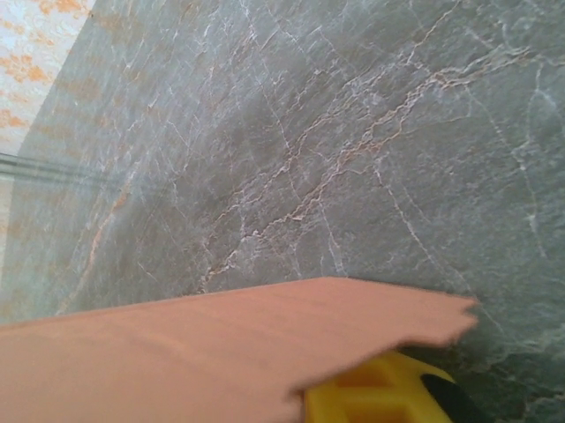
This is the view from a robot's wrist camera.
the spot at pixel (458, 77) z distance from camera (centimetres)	8.5
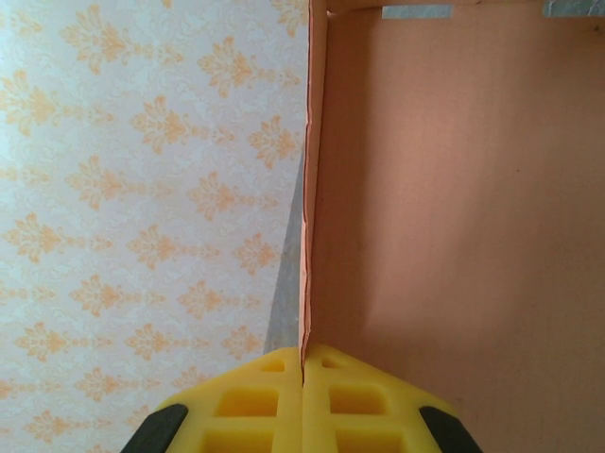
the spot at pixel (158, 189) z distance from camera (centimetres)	41.8
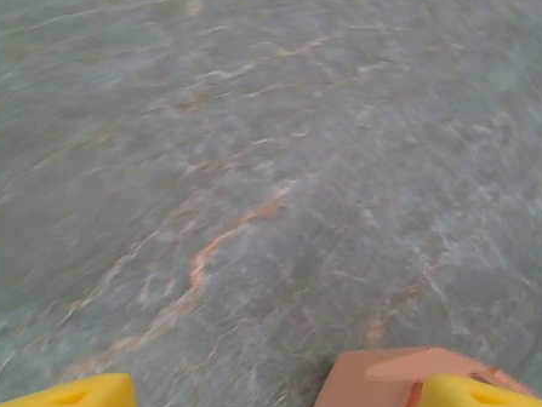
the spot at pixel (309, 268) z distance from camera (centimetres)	29.2
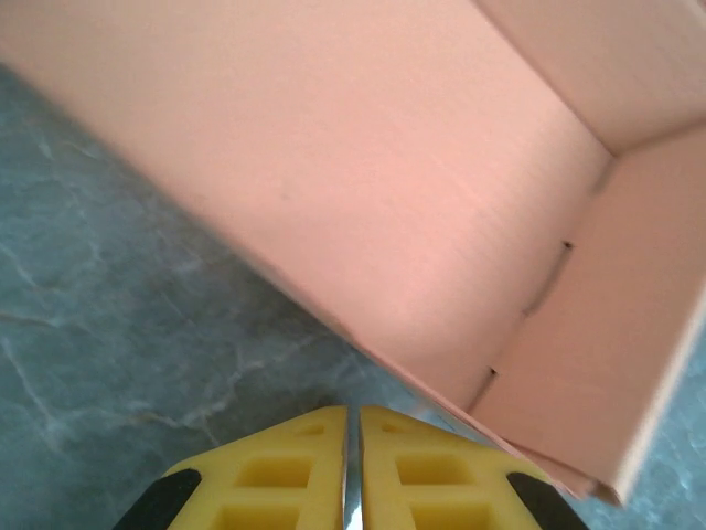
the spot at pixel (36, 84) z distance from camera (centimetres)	8.7
